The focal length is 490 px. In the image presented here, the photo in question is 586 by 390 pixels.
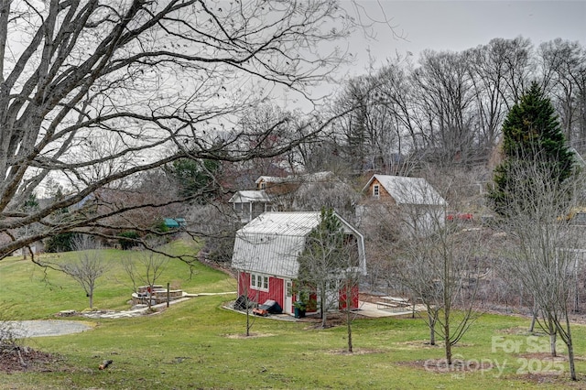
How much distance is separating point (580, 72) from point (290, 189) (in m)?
40.9

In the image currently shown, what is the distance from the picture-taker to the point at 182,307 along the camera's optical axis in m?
24.7

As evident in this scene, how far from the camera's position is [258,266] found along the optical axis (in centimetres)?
2197

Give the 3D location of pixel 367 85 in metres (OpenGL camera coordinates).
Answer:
(0.73, 1.06, -4.78)

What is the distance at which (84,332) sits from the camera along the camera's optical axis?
66.0 ft

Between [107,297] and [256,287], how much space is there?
12152 millimetres

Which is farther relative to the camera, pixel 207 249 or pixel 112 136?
pixel 207 249

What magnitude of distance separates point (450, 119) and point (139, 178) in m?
39.2

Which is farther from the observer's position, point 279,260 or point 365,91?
point 279,260

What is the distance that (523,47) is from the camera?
1634 inches

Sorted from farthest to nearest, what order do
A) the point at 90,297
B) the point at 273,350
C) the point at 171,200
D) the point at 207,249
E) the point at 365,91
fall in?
the point at 90,297 > the point at 273,350 > the point at 207,249 > the point at 171,200 > the point at 365,91

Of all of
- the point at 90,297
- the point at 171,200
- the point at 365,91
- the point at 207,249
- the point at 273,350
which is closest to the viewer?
the point at 365,91

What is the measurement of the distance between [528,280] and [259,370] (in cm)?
562

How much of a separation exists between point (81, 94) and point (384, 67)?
137 inches

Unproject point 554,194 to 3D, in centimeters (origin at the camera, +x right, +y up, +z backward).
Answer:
(576, 1, -1083)

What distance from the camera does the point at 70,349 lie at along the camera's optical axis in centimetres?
1395

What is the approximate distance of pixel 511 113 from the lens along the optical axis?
85.9 feet

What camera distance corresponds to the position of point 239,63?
570cm

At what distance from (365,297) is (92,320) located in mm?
13417

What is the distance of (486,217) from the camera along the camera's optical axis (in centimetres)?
1973

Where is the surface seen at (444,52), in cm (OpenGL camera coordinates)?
(1331, 1251, -4312)

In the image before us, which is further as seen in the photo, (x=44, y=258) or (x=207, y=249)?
(x=44, y=258)

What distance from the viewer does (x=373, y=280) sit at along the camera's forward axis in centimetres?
2552
